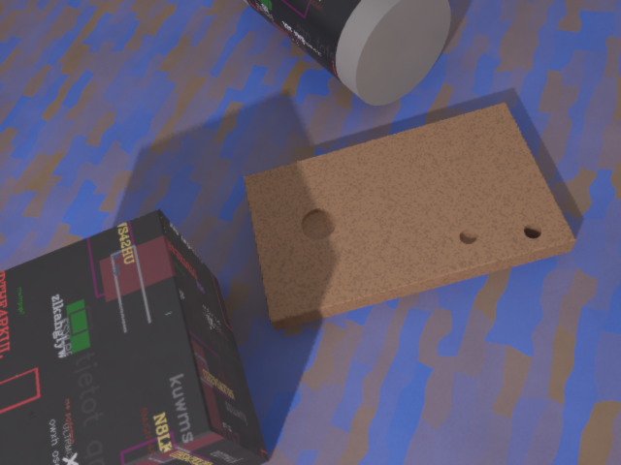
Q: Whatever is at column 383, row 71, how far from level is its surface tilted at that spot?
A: 90°.
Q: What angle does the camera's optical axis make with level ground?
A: 60°.
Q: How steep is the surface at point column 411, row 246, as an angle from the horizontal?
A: 0°.
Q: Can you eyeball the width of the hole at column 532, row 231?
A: 7 millimeters.
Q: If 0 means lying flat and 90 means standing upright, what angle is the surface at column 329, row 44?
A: 68°.
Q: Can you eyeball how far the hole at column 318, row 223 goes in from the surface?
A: 3 millimeters.
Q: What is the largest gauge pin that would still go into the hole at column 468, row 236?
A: 7 millimeters.
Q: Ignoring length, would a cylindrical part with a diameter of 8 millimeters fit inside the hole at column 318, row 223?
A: Yep.
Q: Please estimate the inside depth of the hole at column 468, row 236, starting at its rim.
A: 3 millimeters.
